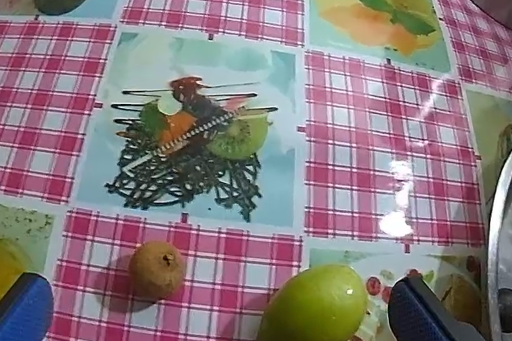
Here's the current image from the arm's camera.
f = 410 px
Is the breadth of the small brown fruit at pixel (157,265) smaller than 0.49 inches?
No

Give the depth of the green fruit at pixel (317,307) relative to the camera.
6.1 inches

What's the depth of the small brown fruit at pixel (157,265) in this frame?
6.6 inches

